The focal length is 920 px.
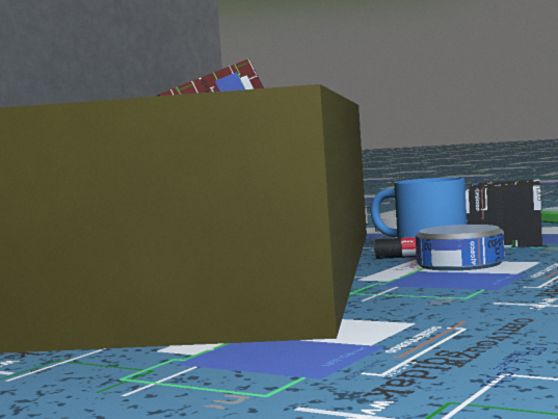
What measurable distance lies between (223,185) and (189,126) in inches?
1.80

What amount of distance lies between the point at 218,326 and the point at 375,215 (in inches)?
18.04

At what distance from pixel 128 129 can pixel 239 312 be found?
0.474 feet

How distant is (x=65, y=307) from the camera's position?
0.641 meters

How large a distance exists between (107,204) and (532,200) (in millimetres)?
525

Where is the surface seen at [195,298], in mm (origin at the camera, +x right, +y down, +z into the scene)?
(-57, 61, 629)

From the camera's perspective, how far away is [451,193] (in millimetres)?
984

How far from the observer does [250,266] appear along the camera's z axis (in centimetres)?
62.2

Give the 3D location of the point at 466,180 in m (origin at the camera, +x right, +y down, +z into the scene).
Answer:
(0.444, -0.069, 2.181)

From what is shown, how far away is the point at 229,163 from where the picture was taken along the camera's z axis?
0.617 meters

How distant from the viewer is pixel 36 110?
63.1 cm

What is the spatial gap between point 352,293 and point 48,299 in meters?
0.264

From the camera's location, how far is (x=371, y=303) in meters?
0.735

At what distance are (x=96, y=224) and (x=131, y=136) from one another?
0.065 m

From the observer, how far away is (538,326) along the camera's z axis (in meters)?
0.609

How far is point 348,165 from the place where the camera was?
88.1 centimetres

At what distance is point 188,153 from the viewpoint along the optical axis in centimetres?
62.0

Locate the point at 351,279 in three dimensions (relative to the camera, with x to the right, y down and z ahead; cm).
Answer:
(6.5, 6.2, 82.5)
